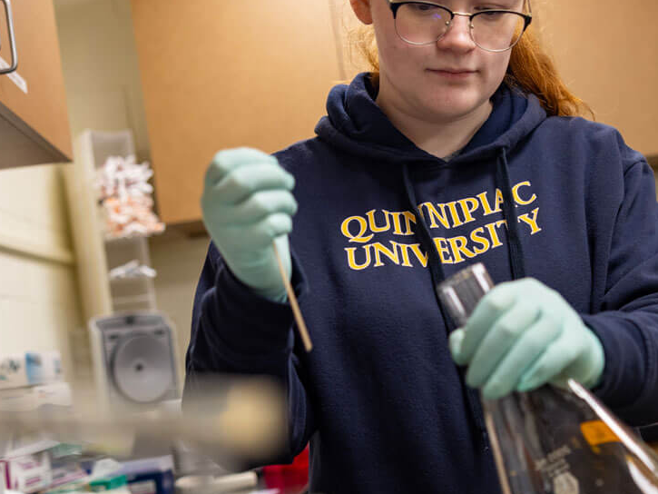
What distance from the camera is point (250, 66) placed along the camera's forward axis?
2.86 meters

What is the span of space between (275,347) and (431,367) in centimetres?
20

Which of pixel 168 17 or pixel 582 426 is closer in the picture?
pixel 582 426

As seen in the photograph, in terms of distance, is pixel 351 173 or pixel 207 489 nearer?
pixel 207 489

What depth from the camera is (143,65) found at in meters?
2.90

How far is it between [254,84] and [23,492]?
4.58ft

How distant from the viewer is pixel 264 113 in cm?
285

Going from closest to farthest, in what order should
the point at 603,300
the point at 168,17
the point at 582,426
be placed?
the point at 582,426 < the point at 603,300 < the point at 168,17

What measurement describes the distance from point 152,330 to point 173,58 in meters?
0.78

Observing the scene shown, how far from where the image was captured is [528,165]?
41.7 inches

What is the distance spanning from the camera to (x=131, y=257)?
3094 millimetres

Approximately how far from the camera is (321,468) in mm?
1044

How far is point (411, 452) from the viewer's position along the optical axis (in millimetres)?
997

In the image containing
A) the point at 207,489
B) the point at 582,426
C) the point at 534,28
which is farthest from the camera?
the point at 534,28

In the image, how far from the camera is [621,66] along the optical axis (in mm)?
2758

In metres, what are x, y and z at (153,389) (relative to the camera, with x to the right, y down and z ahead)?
(-0.46, 0.38, 2.70)

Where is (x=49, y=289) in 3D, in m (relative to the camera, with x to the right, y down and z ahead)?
(-0.80, 0.12, 2.97)

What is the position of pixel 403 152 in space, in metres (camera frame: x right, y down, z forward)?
(0.08, -0.10, 1.07)

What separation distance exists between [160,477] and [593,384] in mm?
1681

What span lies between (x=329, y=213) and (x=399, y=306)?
0.13m

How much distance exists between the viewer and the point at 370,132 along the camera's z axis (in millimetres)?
1095

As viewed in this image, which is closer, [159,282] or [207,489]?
[207,489]

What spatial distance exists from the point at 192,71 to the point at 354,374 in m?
2.00
